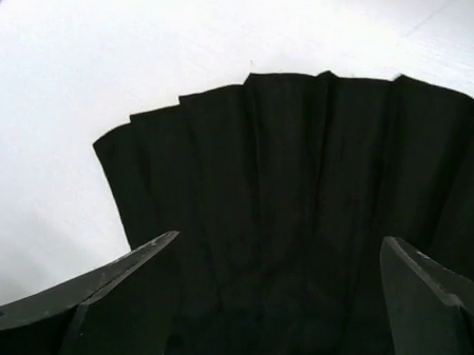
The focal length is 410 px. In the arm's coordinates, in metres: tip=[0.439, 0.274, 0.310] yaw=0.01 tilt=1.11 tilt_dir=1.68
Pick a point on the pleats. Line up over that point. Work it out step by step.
Pleats: at (362, 175)
Spot straight below the gripper: (345, 273)
Gap right in the picture ≈ 0.020 m
Gap up in the picture ≈ 0.097 m
Picture right, in the arm's axes = (cos(yaw), sin(yaw)) = (cos(0.01), sin(0.01)) = (1.000, 0.010)
Picture up, in the arm's axes = (-sin(yaw), cos(yaw)) = (-0.010, 1.000)
Move = gap right * picture right + gap up * picture up = 0.020 * (1.000, 0.010) + 0.097 * (-0.010, 1.000) = (0.019, 0.097) m
Goal = tip + move = (0.439, 0.274) + (0.019, 0.097) = (0.458, 0.371) m
Length of the move = sqrt(0.019^2 + 0.097^2) = 0.099 m
Already lined up (within 0.02 m)? 0.099 >= 0.02, so no
